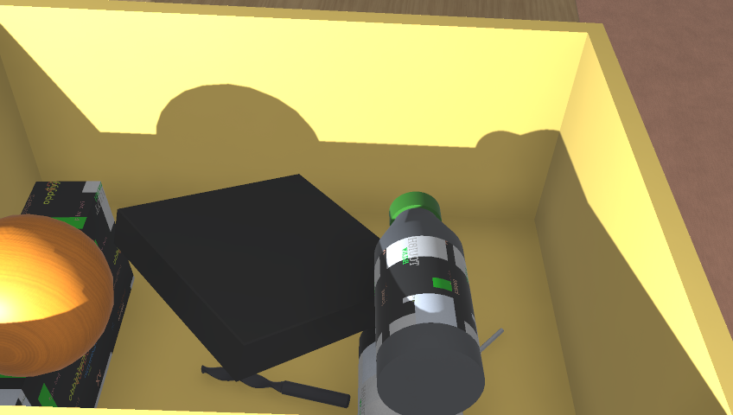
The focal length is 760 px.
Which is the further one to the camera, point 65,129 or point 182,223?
point 65,129

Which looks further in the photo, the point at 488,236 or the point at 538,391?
the point at 488,236

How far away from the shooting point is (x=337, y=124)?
53.4 cm

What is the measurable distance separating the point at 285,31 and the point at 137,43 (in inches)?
3.79

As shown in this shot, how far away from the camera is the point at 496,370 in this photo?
0.50 meters

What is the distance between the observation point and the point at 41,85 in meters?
0.51

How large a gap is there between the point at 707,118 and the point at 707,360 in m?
1.66

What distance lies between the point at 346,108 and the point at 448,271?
0.19 m

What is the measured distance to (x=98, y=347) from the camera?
0.46m

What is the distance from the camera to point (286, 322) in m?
0.38

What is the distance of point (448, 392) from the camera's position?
347 mm

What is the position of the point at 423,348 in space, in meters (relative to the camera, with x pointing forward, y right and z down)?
(0.329, 0.024, 0.061)

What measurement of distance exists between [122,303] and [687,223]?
4.328ft

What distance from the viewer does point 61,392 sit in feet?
1.34

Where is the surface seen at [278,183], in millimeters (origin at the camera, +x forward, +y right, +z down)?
(494, -57, -15)

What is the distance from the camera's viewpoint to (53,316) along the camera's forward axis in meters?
0.33

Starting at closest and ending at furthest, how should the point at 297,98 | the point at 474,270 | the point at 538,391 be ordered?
the point at 538,391 < the point at 297,98 < the point at 474,270
